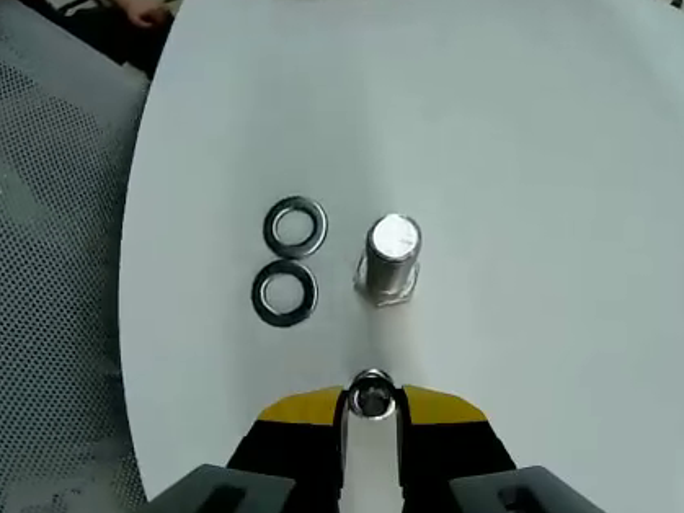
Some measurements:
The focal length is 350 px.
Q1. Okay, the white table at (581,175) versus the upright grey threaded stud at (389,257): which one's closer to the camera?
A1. upright grey threaded stud

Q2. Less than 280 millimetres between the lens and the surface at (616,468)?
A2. Yes.

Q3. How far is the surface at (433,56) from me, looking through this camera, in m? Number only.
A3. 0.225

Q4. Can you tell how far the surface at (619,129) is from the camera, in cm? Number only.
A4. 19.8

